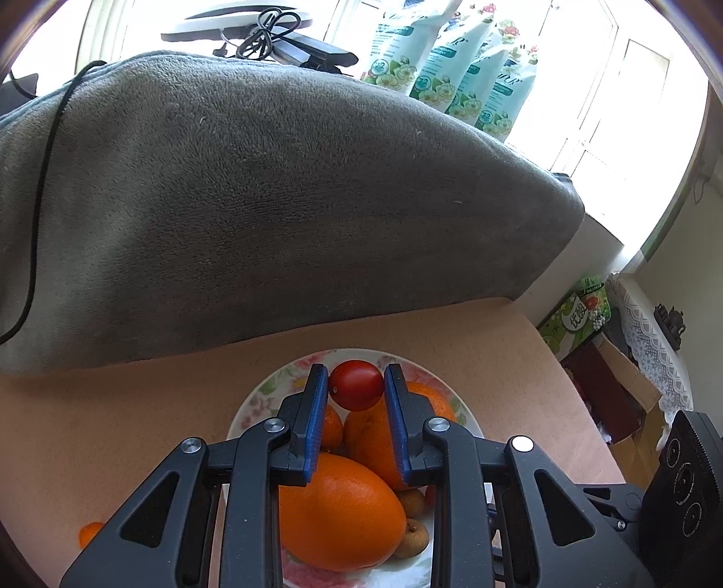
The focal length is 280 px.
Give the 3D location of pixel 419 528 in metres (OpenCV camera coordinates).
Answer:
(0.037, 0.134, 0.119)

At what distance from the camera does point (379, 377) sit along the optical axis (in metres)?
0.120

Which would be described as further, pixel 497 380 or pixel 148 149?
pixel 497 380

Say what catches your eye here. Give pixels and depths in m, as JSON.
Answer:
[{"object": "cherry tomato", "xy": [356, 385], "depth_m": 0.115}]

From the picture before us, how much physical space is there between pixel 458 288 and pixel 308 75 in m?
0.242

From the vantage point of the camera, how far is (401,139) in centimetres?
12.2

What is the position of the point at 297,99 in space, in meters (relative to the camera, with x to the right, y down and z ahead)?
(-0.024, -0.084, 0.092)

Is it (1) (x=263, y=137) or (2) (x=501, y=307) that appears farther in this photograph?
(2) (x=501, y=307)

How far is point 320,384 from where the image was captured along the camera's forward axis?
0.345ft

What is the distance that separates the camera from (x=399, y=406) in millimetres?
90

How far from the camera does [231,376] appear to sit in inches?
7.02

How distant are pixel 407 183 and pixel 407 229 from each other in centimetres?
3.6

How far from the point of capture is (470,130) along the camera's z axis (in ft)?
0.475

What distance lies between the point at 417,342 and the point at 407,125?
0.621 feet

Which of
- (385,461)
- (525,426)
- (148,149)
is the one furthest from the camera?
(525,426)

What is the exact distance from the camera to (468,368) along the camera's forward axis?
257 millimetres

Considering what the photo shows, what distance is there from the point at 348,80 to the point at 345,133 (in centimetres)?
3.5

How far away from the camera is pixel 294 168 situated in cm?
10.8
